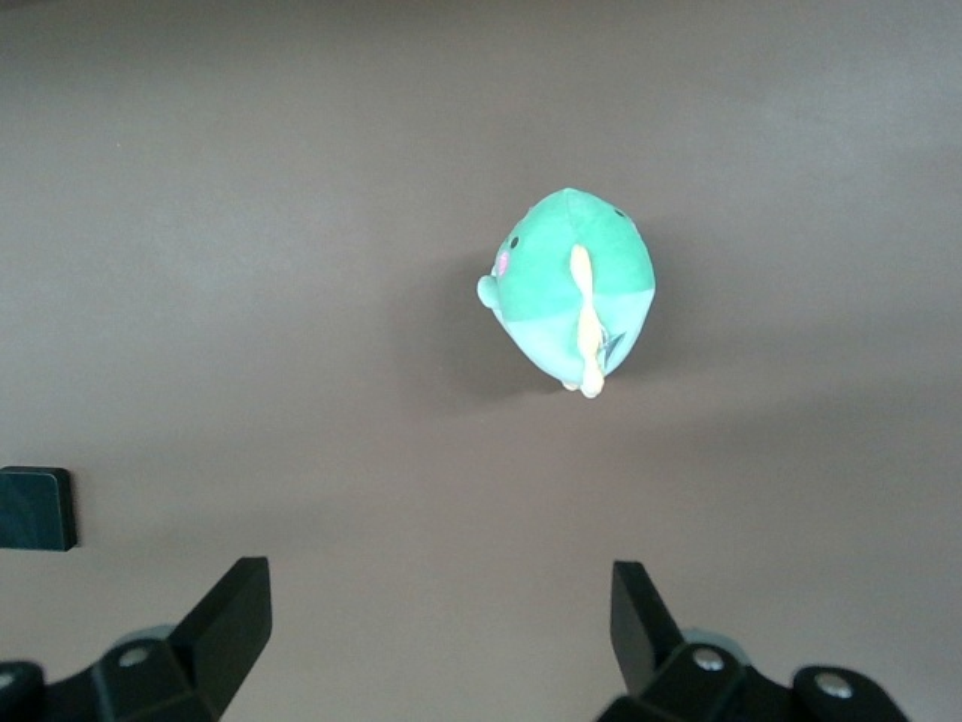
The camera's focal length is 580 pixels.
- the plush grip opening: 0.10 m
